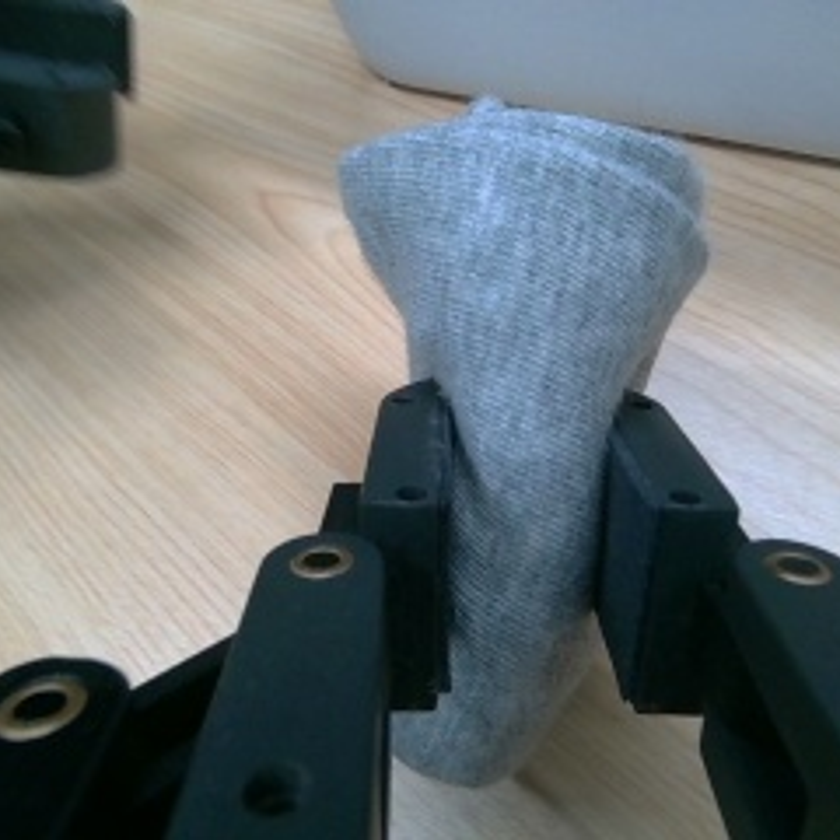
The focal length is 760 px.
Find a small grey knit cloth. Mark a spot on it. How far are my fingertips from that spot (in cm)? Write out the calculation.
Where the fingertips would meet: pixel (514, 464), depth ≈ 11.2 cm
Small grey knit cloth: pixel (523, 211), depth ≈ 7.2 cm
Forward = object depth - fingertip depth = 7.2 - 11.2 = -4.0 cm
Right of the fingertips ≈ -0.2 cm
Down from the fingertips ≈ -2.6 cm
Distance = sqrt(forward^2 + right^2 + down^2) = sqrt((-4.0)^2 + (-0.2)^2 + (-2.6)^2) = 4.8 cm
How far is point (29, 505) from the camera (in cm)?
16.8
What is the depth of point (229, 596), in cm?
14.3
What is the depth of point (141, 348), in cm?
18.8
